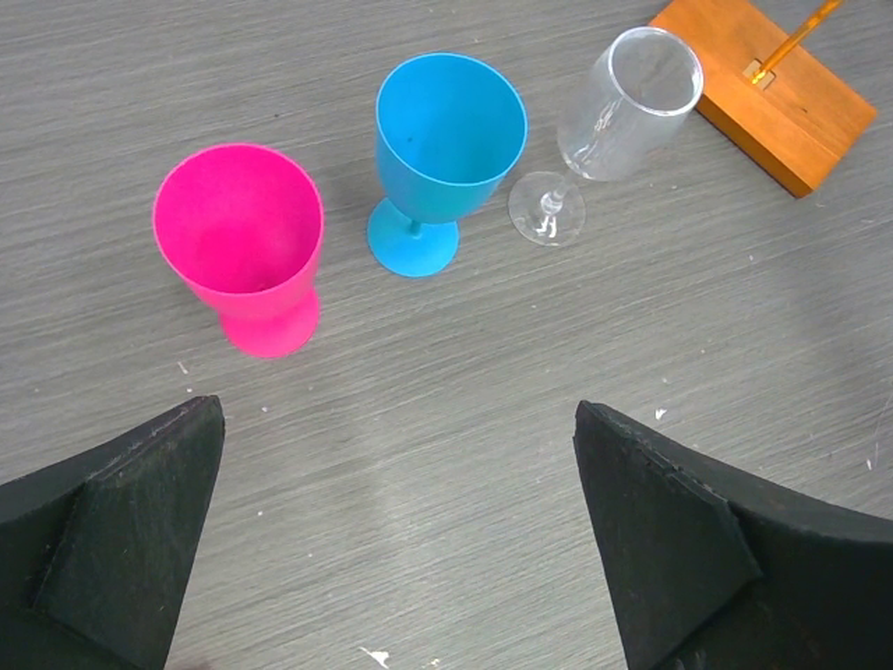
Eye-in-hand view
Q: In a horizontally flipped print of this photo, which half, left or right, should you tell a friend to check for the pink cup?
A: right
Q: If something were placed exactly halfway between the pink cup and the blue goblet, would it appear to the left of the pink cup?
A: no
